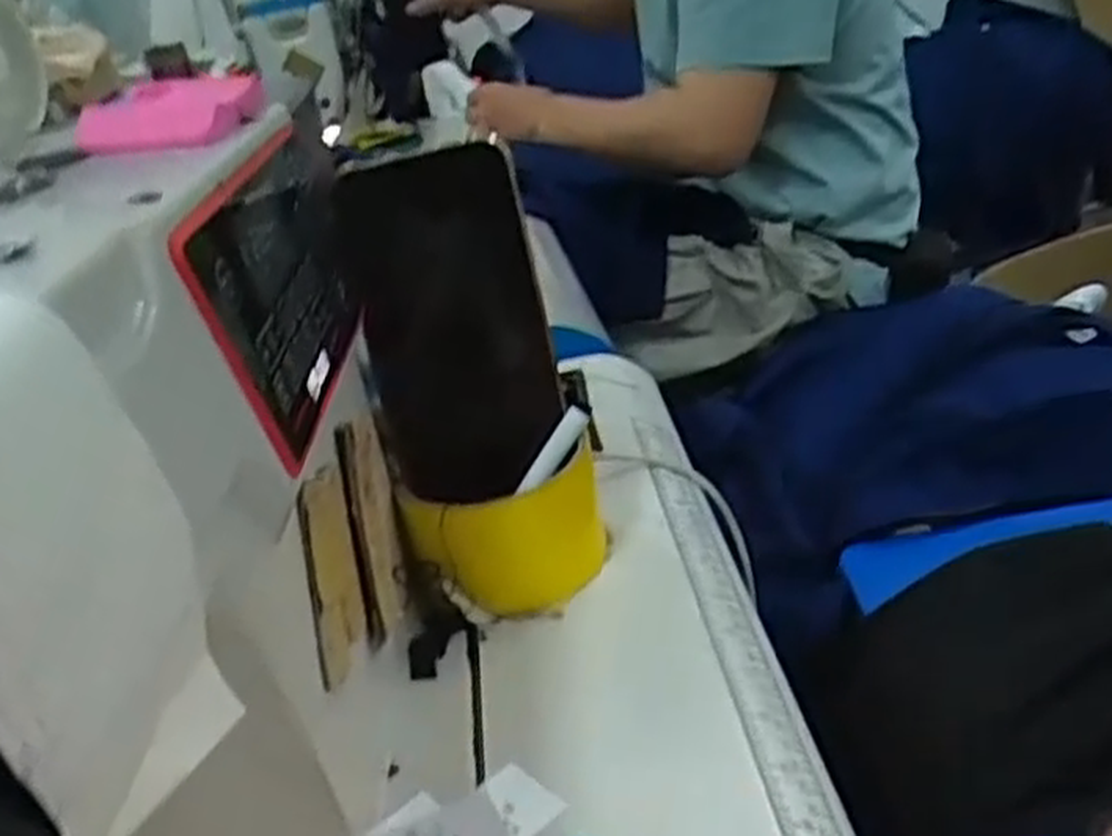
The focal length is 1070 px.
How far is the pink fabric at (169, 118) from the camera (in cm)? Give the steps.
Edge pixels: (77, 122), (263, 107)
Actual size ≈ 6.0 cm
Size in the image = √((263 - 77)² + (122 - 107)²) = 187 px
Depth = focal length · actual size / size in the image = 1070 · 6.0 / 187 = 34.3 cm
